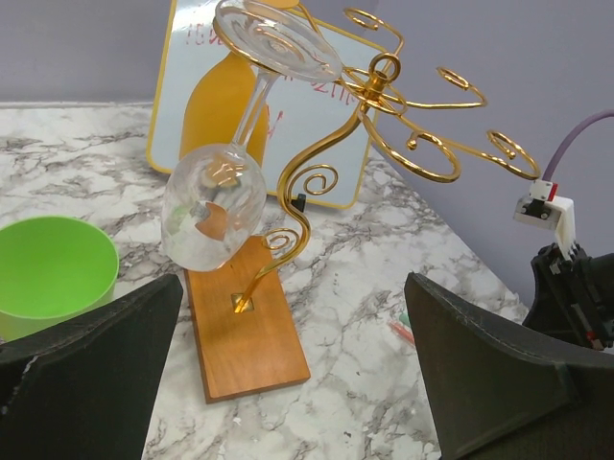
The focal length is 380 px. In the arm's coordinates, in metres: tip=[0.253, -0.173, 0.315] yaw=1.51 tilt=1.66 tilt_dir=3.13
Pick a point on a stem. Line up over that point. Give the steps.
Stem: at (265, 77)
Spot straight below the gripper: below the picture
Gap right in the picture: about -0.032 m
Gap up in the picture: about 0.110 m
Picture right, in the arm's axes = (cos(yaw), sin(yaw)) = (cos(1.51), sin(1.51)) = (0.061, 0.998)
Picture up, in the arm's axes = (-sin(yaw), cos(yaw)) = (-0.998, 0.061)
Move = gap right * picture right + gap up * picture up = -0.032 * (0.061, 0.998) + 0.110 * (-0.998, 0.061) = (-0.112, -0.025) m
Goal = tip + move = (0.253, -0.173) + (-0.112, -0.025) = (0.141, -0.198) m
Distance to move = sqrt((-0.112)^2 + (-0.025)^2) = 0.115 m
Lined up already (within 0.02 m)? 0.115 >= 0.02, so no
